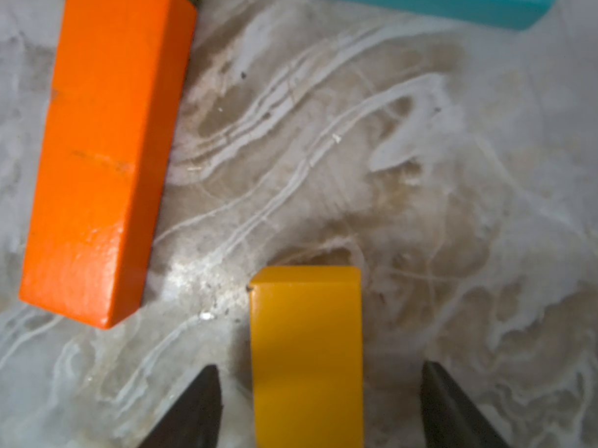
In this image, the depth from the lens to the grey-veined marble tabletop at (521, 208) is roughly 8.6 cm.
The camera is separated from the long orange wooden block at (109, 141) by 9.0 cm.
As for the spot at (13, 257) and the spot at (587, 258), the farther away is the spot at (13, 257).
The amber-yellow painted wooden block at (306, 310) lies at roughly 8.3 cm from the camera.
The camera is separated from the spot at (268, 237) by 10.1 cm.
